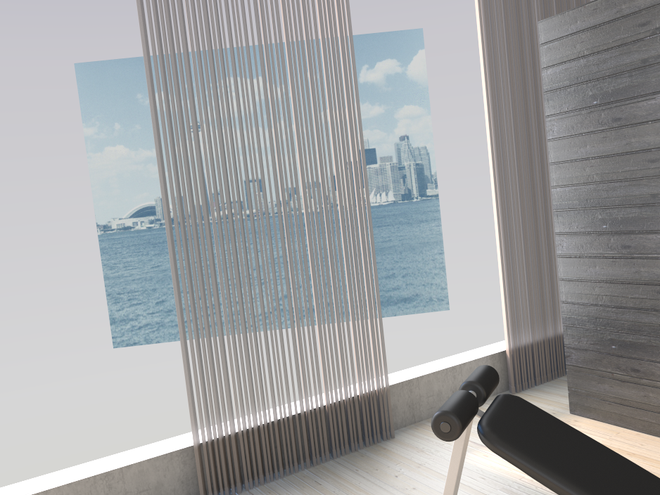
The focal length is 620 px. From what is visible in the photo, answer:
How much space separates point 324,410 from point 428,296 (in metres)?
30.2

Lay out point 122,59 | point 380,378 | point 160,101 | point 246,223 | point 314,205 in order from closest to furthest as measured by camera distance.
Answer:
point 160,101 < point 246,223 < point 314,205 < point 380,378 < point 122,59

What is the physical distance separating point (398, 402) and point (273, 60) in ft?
6.42

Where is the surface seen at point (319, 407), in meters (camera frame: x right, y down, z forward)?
(-0.05, 0.83, 3.24)

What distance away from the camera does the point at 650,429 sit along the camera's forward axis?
305 centimetres

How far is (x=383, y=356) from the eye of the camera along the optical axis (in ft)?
11.0

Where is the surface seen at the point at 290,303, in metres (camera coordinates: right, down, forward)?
(-0.19, 0.27, 3.06)

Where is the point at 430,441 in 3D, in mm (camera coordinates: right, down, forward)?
(534, 1025, 3287)

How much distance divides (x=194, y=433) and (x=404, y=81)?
102ft

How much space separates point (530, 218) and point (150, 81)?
2.46 metres

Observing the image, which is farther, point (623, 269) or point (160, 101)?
point (623, 269)

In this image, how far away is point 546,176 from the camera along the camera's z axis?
4.05 metres

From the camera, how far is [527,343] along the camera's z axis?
13.0 ft

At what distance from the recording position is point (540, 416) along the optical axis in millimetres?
1772

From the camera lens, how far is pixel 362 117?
32230 millimetres

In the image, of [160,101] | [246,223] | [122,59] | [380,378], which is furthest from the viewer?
[122,59]

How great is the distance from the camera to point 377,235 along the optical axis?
32.6m

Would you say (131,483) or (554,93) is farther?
(554,93)

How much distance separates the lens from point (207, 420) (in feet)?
9.31

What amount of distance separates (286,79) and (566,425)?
204 cm

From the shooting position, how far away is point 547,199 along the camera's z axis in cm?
404

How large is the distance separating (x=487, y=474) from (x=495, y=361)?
45.8 inches

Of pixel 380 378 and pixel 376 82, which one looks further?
pixel 376 82
